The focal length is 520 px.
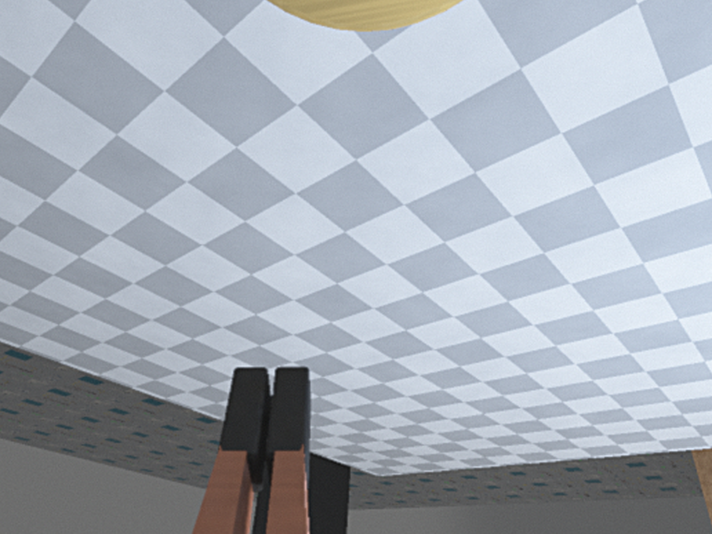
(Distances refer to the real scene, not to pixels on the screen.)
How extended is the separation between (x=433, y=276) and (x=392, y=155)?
0.440 ft

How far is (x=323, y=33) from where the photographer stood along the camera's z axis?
243mm

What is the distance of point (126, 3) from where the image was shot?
0.234m

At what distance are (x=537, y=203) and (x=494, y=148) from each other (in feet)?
0.190

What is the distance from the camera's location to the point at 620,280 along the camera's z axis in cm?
40.2

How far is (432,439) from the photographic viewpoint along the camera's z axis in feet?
2.597

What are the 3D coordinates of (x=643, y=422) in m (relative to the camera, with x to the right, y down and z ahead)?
(0.357, 0.195, 0.666)

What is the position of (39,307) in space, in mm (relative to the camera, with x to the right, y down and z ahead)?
(-313, 40, 495)

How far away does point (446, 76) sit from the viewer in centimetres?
26.0

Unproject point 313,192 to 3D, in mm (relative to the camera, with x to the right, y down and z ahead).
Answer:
(-27, -48, 335)

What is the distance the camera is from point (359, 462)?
955 millimetres

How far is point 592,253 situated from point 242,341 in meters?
0.337

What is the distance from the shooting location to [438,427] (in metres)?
0.737

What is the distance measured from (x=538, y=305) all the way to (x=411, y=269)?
11.7 centimetres

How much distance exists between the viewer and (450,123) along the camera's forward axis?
28.4cm

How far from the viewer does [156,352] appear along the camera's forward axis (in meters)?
0.574

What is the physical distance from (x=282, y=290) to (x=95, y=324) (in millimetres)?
225

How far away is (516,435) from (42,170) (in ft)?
2.201
